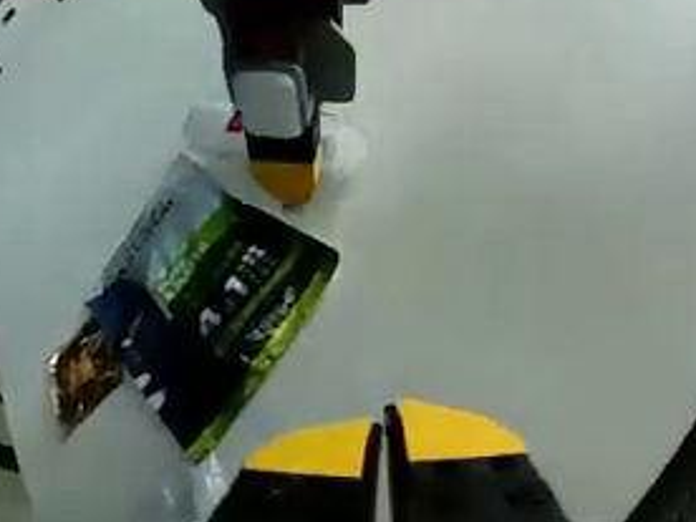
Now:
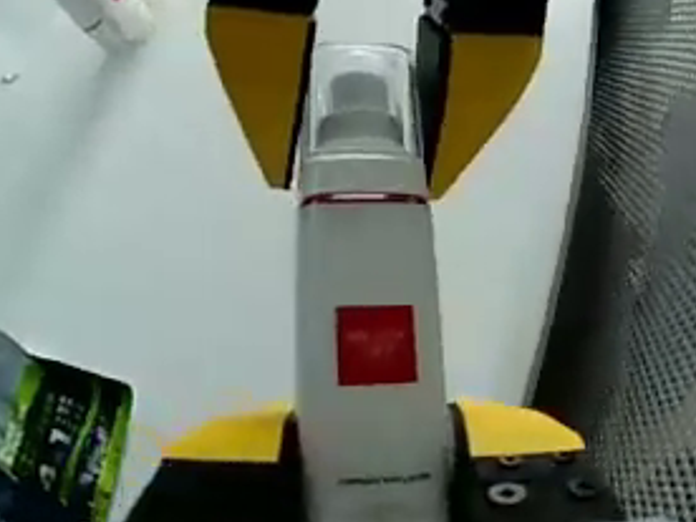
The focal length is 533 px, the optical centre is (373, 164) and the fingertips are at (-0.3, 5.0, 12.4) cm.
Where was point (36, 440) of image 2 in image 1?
[207, 282]
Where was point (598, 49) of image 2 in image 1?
out of view
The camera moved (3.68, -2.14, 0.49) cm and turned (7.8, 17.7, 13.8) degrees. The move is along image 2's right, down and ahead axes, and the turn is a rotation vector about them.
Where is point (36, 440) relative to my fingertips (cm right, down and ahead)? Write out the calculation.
Same point in image 1: (207, 282)
Lens distortion: too large to triangulate
Depth ≈ 20.6 cm
Right of the camera ≈ -17.3 cm
Down from the camera ≈ 14.1 cm
Offset = (right, down, depth) - fingertips = (-17.3, 14.1, 20.6) - (-0.3, 5.0, 12.4) = (-17.0, 9.1, 8.2) cm
Would closing now pinch that exact spot? no
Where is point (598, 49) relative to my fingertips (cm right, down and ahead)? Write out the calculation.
Same point in image 1: out of view, so can't triangulate
Depth ≈ 23.0 cm
Right of the camera ≈ 10.6 cm
Down from the camera ≈ -5.4 cm
Offset = (right, down, depth) - fingertips = (10.6, -5.4, 23.0) - (-0.3, 5.0, 12.4) = (10.9, -10.4, 10.6) cm
Would closing now pinch that exact spot? no
